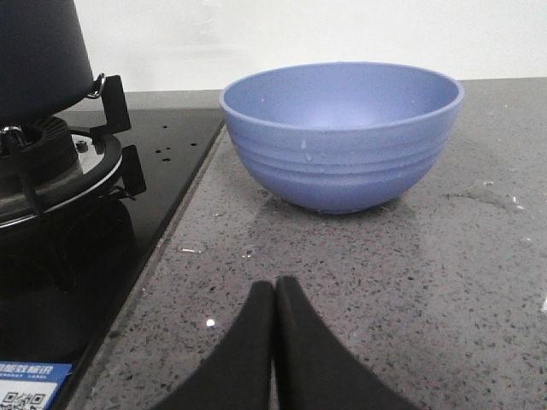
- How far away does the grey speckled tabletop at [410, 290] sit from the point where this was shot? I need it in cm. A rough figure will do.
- 21 cm
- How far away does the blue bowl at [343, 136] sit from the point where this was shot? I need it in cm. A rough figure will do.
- 20 cm
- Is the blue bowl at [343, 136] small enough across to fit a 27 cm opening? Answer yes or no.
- Yes
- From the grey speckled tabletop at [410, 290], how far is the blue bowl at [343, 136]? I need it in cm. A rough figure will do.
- 8 cm
